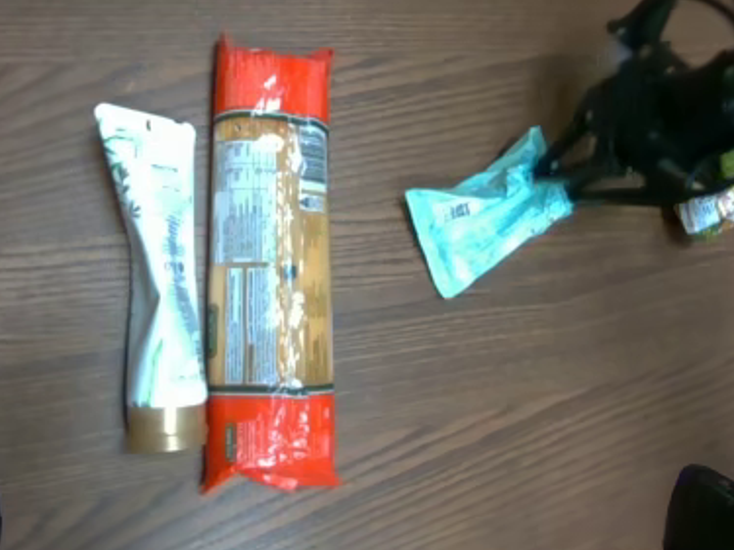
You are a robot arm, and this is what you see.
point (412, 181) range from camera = 0.493 meters
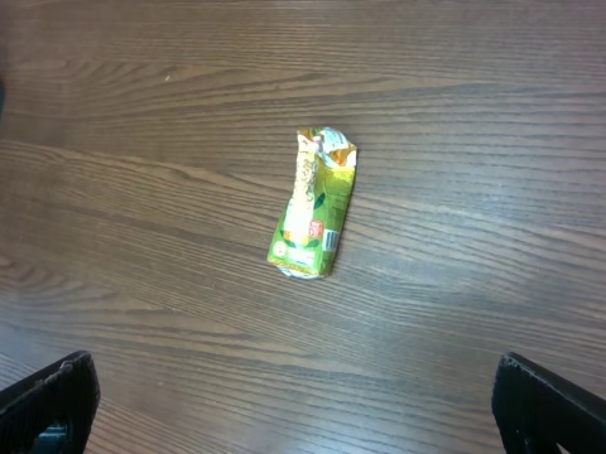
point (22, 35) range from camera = 0.585 meters
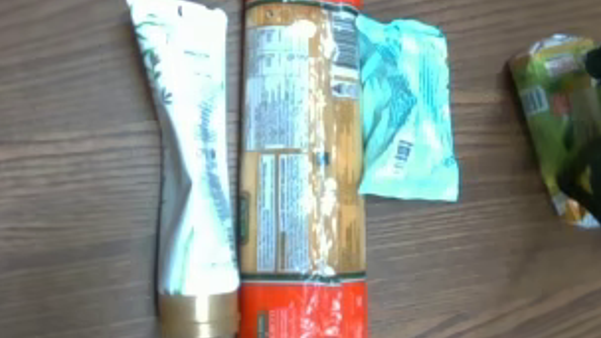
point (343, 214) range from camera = 0.419 meters
